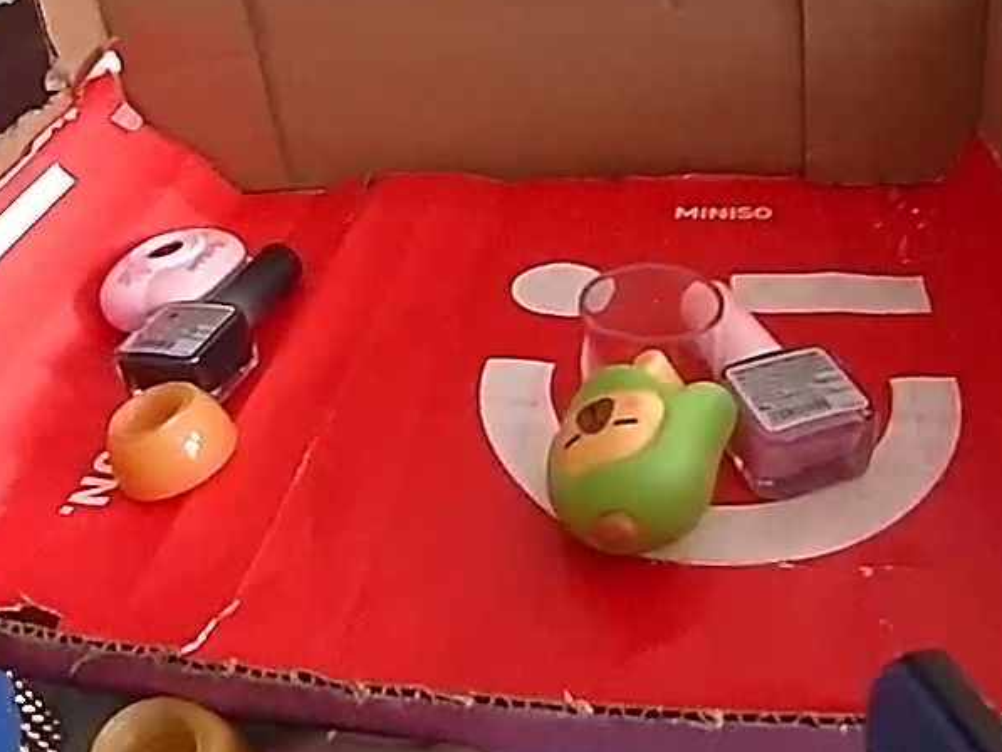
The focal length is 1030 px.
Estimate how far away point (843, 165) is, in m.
0.361
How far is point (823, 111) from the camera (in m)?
0.353
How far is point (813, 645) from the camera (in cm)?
20.8
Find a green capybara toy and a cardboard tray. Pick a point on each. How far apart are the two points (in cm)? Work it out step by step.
Green capybara toy: pixel (636, 447), depth ≈ 22.0 cm
Cardboard tray: pixel (626, 0), depth ≈ 35.2 cm
Difference in the image plane ≈ 15.2 cm
Depth difference = 35.2 − 22.0 = 13.2 cm
Distance = √(difference in the image plane² + depth difference²) = √(15.2² + 13.2²) = 20.1 cm
